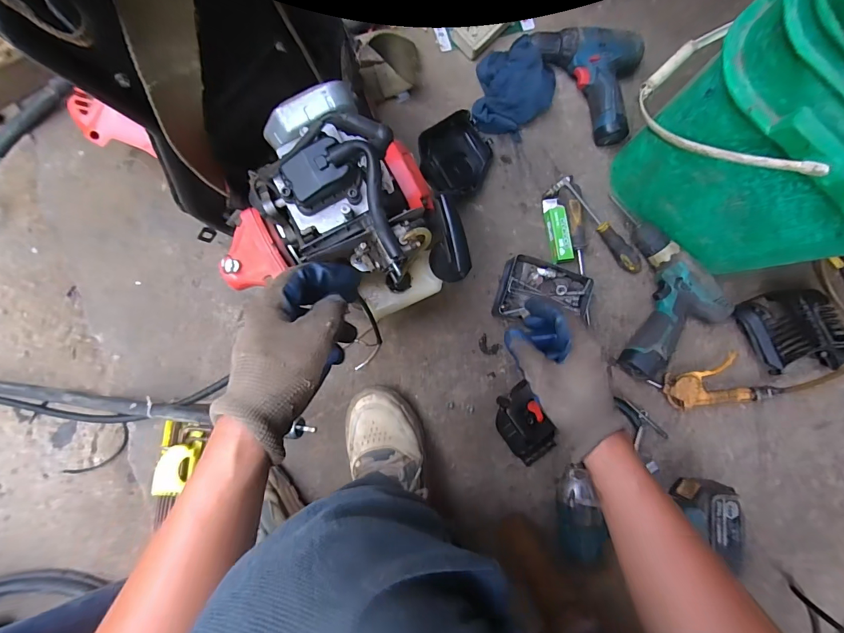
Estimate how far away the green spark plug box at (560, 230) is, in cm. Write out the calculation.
Edge pixels: (551, 198), (565, 262)
Physical size ~ 10.7 cm
Size in pixels = sqrt((565 - 551)**2 + (262 - 198)**2) = 66 px
Focal length ~ 390 px
Distance = focal length * physical size / size in pixels = 390 * 10.7 / 66 = 63.2 cm
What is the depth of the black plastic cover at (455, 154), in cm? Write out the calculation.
Edge pixels: (434, 124), (476, 192)
Physical size ~ 12.6 cm
Size in pixels = sqrt((476 - 434)**2 + (192 - 124)**2) = 80 px
Distance = focal length * physical size / size in pixels = 390 * 12.6 / 80 = 61.4 cm
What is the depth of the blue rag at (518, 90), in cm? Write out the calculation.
Edge pixels: (517, 39), (516, 132)
Physical size ~ 14.9 cm
Size in pixels = sqrt((517 - 516)**2 + (132 - 39)**2) = 93 px
Distance = focal length * physical size / size in pixels = 390 * 14.9 / 93 = 62.5 cm
